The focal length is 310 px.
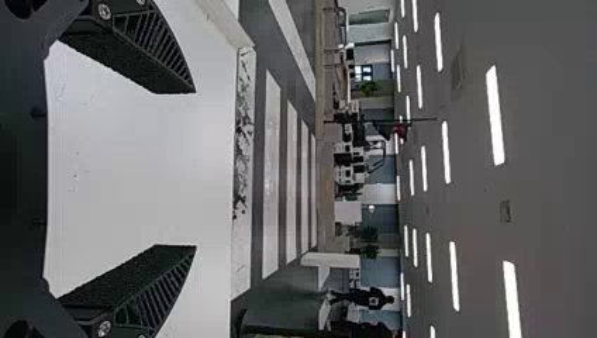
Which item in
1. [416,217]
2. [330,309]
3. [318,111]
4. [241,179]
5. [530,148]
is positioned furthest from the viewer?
[416,217]

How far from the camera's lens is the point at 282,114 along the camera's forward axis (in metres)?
3.98

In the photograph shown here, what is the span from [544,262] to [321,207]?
4567 mm

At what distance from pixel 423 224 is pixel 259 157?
7020mm

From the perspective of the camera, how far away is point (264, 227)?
314.4 centimetres

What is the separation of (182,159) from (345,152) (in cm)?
886.8

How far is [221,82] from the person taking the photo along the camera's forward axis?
65.2 centimetres

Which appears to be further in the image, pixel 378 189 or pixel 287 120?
pixel 378 189

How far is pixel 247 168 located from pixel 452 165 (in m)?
4.56

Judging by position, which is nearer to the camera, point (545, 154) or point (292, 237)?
point (545, 154)

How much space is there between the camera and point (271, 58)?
11.745 ft

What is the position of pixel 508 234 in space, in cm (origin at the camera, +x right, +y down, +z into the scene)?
(243.2, 79.1, 358.6)

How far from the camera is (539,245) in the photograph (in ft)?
9.68

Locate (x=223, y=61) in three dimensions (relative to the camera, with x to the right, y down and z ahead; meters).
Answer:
(-0.175, -0.232, 0.665)

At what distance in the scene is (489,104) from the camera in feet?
13.10

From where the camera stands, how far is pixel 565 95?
2545 millimetres

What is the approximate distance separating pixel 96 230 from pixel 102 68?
18.7 cm

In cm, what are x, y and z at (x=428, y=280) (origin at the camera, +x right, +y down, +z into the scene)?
(331.9, 300.2, 805.3)

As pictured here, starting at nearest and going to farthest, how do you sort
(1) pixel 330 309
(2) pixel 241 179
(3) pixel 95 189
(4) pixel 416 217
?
(3) pixel 95 189 < (2) pixel 241 179 < (1) pixel 330 309 < (4) pixel 416 217

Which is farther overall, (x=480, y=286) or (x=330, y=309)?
(x=330, y=309)

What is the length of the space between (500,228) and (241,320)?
129.65 inches

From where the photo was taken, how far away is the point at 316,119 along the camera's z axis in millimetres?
6659

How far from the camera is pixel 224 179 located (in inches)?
25.72
